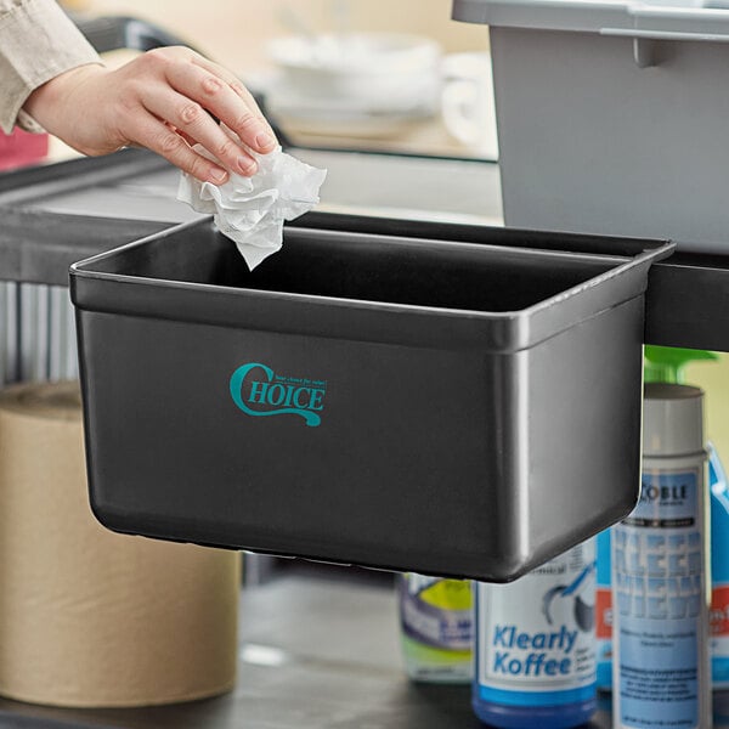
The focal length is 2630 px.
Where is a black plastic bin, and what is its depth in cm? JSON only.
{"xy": [367, 394], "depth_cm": 162.0}
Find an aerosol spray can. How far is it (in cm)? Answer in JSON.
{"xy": [663, 575], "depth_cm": 190.6}
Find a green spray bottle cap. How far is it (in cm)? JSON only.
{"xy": [670, 362], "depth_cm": 193.5}
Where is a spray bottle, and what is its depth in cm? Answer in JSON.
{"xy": [719, 535], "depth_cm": 198.4}
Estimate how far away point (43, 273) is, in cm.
188.2
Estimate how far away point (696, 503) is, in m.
1.896
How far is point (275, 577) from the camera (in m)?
2.409
